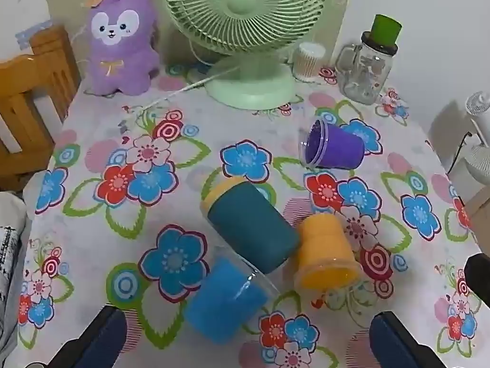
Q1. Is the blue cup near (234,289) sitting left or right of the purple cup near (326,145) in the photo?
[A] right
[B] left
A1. B

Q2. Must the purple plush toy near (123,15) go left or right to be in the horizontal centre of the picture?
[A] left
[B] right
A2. B

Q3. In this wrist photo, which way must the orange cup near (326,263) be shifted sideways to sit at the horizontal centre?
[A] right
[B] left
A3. B

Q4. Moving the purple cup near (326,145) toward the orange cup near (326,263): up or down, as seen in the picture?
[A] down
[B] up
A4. A

